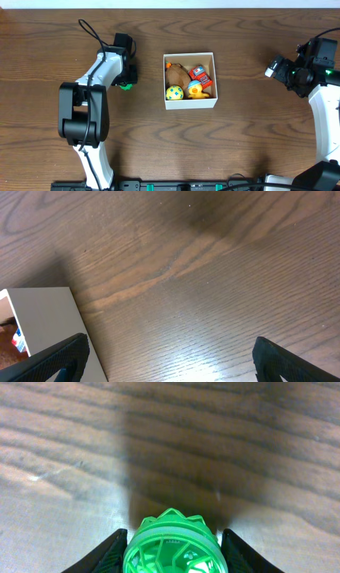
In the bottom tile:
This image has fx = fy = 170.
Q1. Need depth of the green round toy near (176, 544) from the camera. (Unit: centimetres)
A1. 7.5 cm

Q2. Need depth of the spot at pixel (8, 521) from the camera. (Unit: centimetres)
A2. 11.4 cm

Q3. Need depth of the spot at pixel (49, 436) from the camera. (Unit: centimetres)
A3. 9.4 cm

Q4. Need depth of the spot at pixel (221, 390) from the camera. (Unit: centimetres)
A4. 8.0 cm

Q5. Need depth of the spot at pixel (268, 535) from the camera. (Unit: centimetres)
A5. 10.1 cm

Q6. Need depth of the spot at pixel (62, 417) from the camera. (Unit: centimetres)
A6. 9.0 cm

